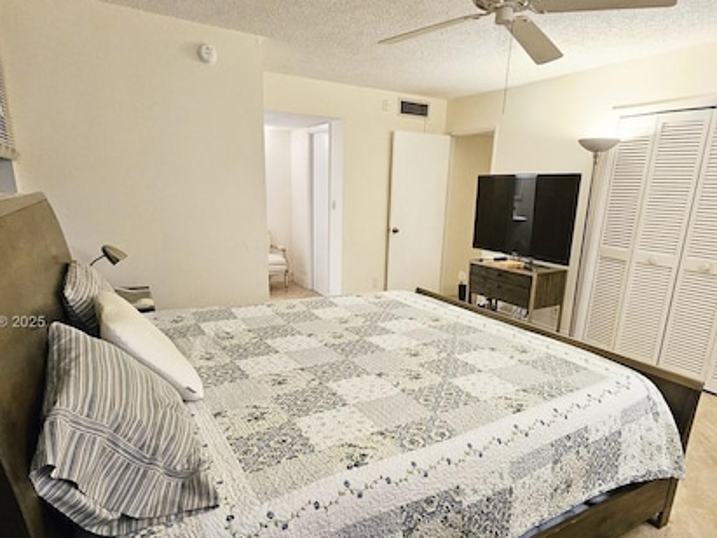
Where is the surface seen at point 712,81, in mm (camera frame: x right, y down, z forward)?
(2332, -1205, 3029)

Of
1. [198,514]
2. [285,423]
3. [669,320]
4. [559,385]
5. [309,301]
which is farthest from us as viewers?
[669,320]

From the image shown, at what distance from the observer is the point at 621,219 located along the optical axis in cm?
352

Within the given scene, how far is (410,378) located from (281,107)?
359 centimetres

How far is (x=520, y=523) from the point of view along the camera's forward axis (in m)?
1.28

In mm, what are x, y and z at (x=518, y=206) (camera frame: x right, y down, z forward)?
(1462, -528, 4117)

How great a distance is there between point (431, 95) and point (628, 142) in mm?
2278

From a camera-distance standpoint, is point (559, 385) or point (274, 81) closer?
point (559, 385)

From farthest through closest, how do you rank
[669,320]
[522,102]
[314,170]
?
[314,170] > [522,102] > [669,320]

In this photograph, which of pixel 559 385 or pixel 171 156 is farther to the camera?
pixel 171 156

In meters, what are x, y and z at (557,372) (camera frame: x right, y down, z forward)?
(0.77, 0.41, 1.68)

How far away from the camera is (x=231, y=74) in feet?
11.0

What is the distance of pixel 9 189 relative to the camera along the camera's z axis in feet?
9.41

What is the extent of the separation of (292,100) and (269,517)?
4.18 metres

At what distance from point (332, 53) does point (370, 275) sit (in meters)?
2.34

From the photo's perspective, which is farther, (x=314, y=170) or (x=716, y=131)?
(x=314, y=170)

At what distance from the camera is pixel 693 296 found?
3.07 m

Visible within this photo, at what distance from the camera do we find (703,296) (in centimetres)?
301

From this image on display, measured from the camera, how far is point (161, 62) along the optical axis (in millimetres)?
3168

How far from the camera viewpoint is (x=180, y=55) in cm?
321

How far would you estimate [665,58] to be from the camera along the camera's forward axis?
10.8 ft

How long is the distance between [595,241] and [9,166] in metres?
4.14

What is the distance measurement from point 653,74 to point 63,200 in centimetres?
412
